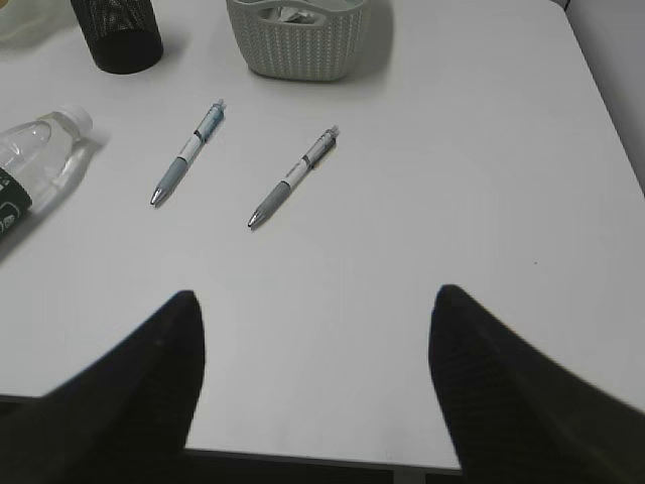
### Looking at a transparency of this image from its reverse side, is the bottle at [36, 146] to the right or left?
right

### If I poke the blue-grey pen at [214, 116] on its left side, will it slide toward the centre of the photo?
yes

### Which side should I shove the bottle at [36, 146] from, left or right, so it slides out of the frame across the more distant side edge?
left

